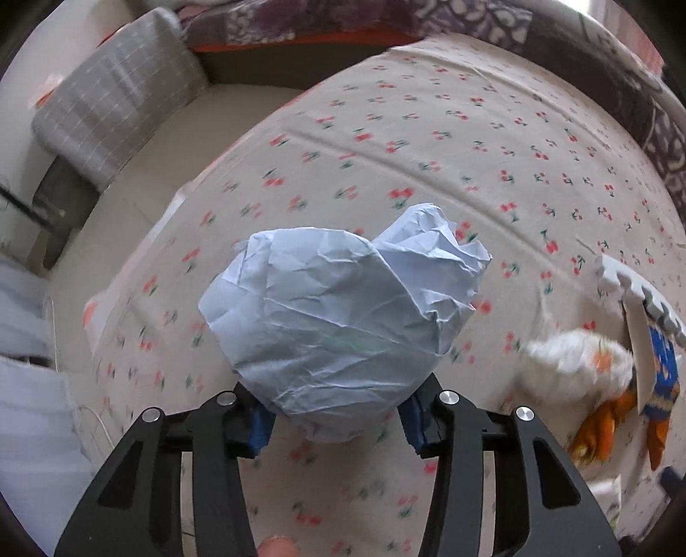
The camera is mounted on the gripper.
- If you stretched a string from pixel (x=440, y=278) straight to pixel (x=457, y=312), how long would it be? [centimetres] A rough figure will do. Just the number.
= 1
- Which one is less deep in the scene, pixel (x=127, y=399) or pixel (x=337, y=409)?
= pixel (x=337, y=409)
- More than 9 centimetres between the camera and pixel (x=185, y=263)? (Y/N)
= Y
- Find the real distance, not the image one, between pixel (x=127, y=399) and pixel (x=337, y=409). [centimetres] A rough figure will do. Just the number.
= 18
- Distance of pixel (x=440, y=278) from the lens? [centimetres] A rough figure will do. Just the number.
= 8
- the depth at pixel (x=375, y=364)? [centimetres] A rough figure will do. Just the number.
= 7
